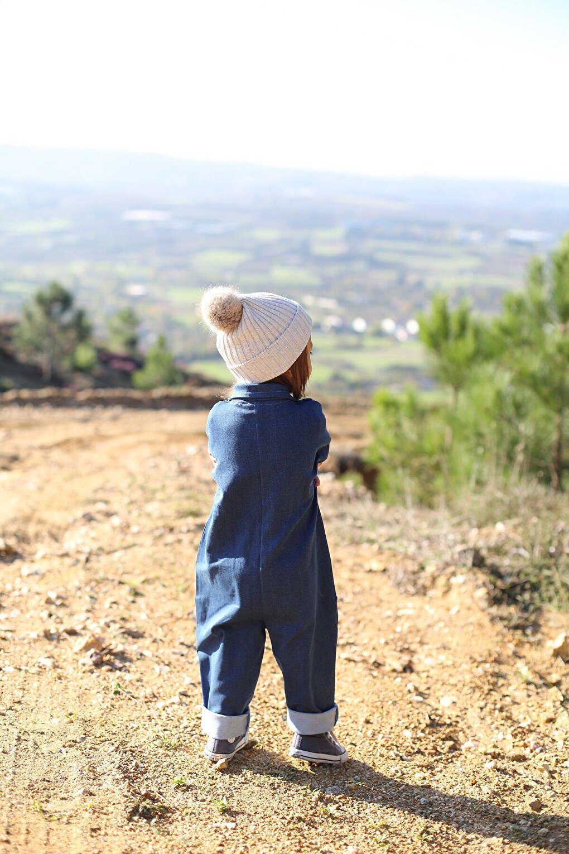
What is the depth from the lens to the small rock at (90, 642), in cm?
295.7
